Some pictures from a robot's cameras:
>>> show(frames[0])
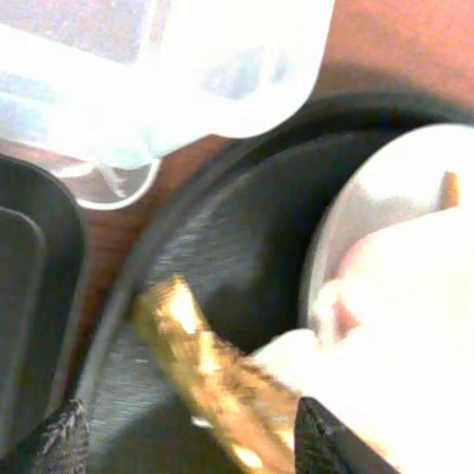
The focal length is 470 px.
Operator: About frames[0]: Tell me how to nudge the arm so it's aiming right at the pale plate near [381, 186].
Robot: 0.096m to the right, 0.001m up
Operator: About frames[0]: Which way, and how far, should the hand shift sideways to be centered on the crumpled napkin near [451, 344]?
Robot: 0.098m to the right
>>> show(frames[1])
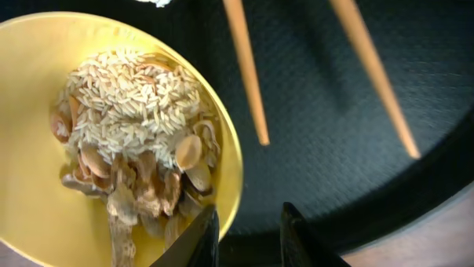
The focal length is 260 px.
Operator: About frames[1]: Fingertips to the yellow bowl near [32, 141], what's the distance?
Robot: 0.127m
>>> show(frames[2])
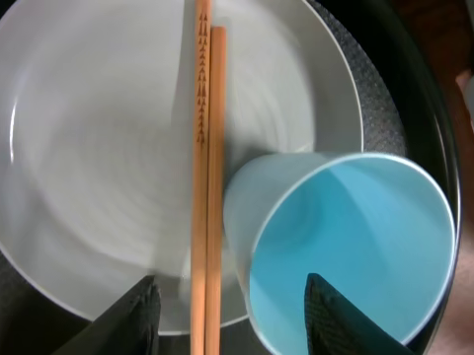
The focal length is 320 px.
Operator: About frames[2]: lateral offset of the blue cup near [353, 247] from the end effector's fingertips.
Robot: 0.056m to the right
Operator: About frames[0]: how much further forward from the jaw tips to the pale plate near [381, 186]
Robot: 0.158m
